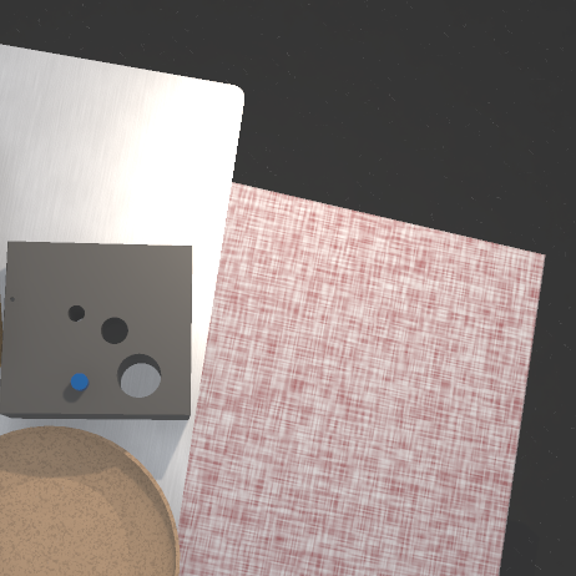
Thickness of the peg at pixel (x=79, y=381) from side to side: 1.6 centimetres
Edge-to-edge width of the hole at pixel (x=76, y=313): 1.6 centimetres
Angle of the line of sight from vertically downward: 16 deg
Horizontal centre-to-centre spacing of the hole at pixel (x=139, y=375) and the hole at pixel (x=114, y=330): 4.9 centimetres
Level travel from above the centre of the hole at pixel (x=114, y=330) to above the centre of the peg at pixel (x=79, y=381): 5.9 centimetres
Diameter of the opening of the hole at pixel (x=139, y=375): 4.2 centimetres
